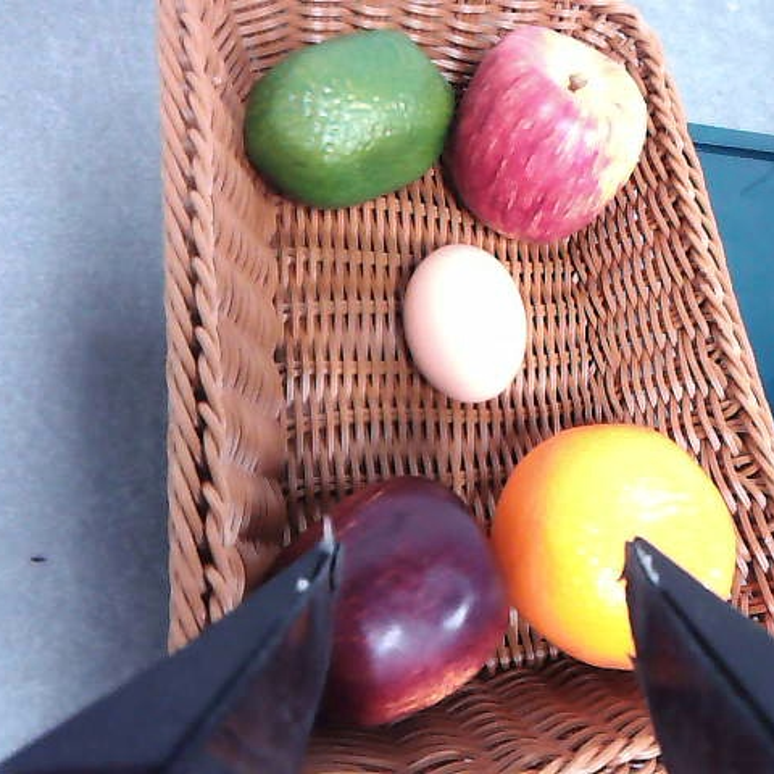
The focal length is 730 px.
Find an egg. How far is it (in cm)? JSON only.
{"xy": [463, 320], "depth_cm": 25.4}
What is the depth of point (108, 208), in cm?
26.8
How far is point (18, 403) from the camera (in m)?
0.235
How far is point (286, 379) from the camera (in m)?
0.258
